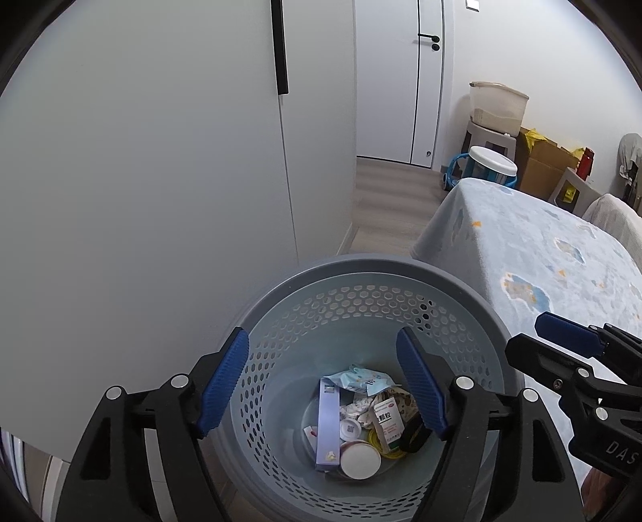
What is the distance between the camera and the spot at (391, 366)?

0.356 m

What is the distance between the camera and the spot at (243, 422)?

0.178 m

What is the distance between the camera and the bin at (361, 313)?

0.305 m

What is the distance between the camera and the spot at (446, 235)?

0.474 m

